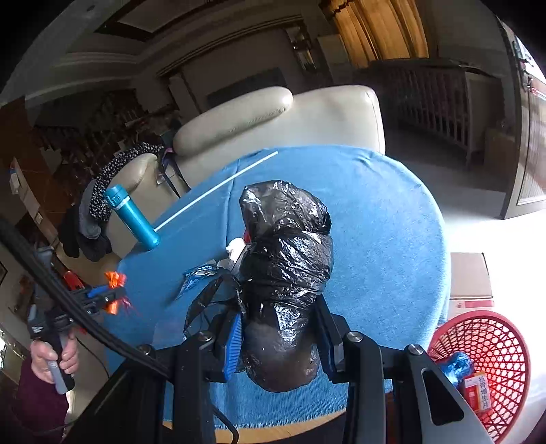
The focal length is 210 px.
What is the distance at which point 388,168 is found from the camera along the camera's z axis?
1.367 feet

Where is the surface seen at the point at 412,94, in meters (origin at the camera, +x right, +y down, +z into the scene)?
(1.316, -1.412, 1.337)

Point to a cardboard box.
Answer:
[470,277]

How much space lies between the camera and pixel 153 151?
0.869 metres

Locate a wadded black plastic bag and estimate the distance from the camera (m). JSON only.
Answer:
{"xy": [286, 259], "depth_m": 0.097}

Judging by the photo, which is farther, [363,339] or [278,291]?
[278,291]

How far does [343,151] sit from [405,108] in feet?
6.290

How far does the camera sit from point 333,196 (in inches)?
16.02

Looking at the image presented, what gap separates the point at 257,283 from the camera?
0.097 meters

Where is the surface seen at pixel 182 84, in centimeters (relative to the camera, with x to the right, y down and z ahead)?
(-187.0, -307.2, 298.8)

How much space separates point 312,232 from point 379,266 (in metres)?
0.197

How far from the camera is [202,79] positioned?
118.10 inches

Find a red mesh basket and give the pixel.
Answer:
(491, 345)

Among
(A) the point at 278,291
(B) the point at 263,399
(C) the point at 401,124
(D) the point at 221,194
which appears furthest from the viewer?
(C) the point at 401,124

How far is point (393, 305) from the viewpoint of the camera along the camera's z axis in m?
0.213

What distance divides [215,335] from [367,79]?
3.766 m

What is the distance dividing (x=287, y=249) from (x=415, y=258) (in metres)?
0.236

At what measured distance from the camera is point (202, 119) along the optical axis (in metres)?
0.674

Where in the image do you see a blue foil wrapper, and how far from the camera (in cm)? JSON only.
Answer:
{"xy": [198, 273], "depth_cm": 35.3}

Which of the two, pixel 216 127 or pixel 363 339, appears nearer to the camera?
pixel 363 339

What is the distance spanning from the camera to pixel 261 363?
8.7 centimetres
